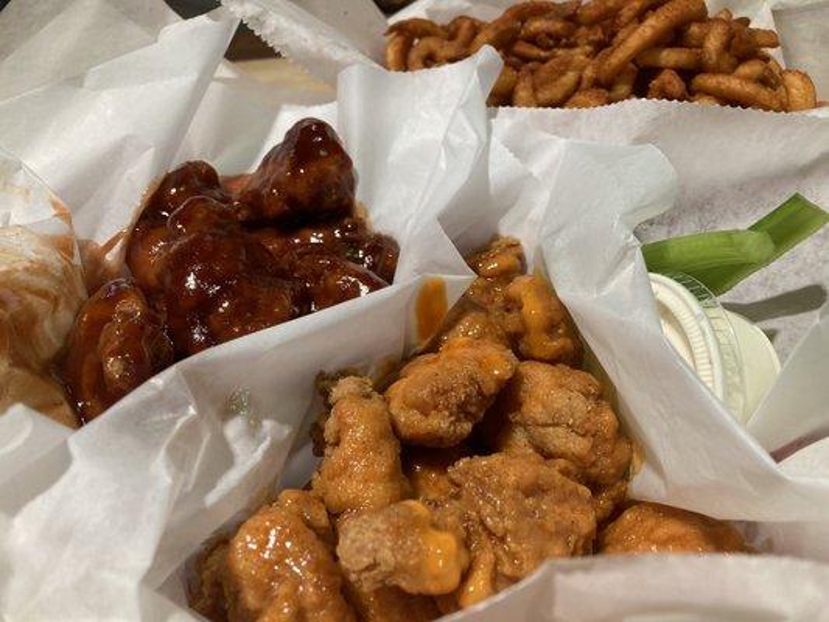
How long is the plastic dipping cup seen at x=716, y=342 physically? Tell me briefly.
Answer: I make the plastic dipping cup seen at x=716, y=342 about 62 millimeters.
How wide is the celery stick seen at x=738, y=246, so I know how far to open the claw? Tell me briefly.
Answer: That'd be about 20 millimeters.
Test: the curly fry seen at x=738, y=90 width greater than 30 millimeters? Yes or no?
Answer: No
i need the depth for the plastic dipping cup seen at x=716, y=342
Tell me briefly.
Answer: Looks like 487 millimeters.
